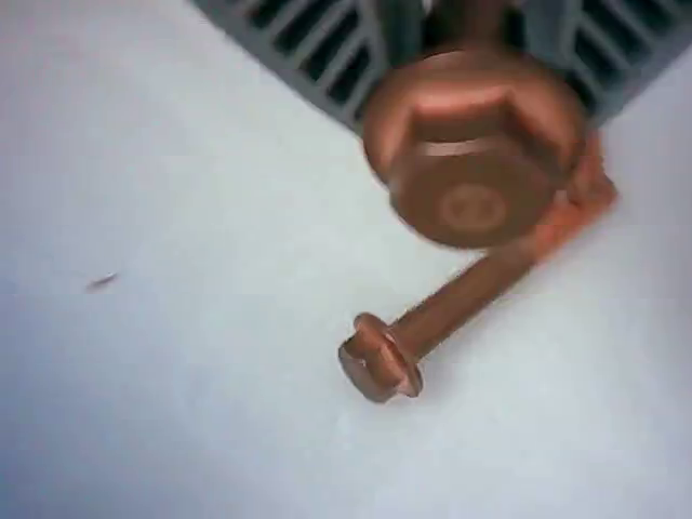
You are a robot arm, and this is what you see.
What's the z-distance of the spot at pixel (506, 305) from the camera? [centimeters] approximately 23.4 cm
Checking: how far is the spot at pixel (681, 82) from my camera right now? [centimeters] approximately 20.0 cm
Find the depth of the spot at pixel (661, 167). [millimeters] approximately 210 mm
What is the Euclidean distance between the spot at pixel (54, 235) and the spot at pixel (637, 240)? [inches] approximately 10.8 in
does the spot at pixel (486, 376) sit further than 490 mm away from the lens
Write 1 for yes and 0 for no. 0
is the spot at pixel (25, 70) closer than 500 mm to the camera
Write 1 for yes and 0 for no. 1
